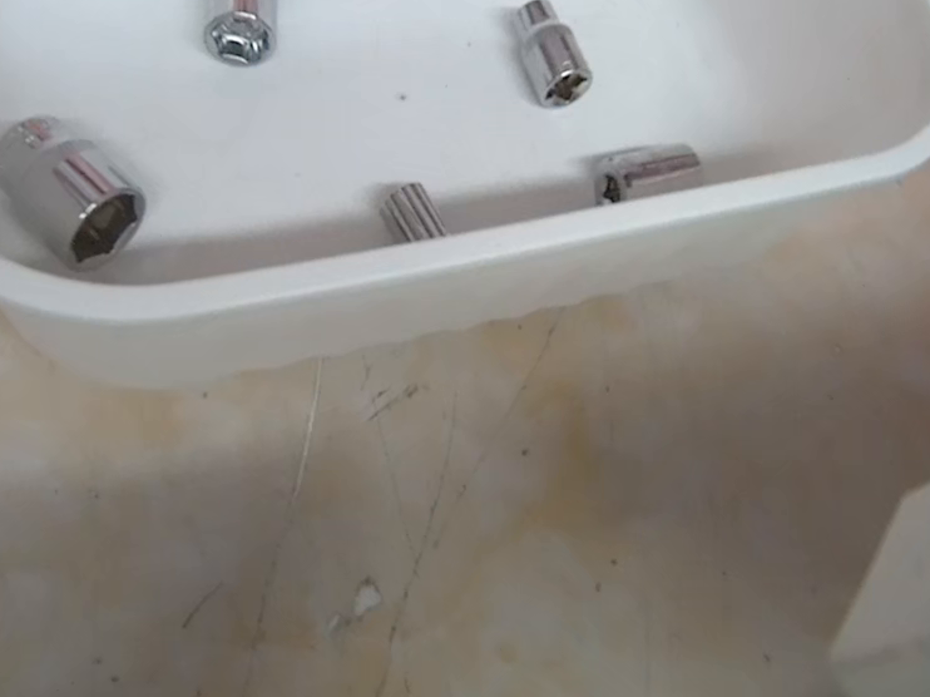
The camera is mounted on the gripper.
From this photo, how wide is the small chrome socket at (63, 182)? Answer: About 0.023 m
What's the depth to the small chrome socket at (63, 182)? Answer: About 0.192 m
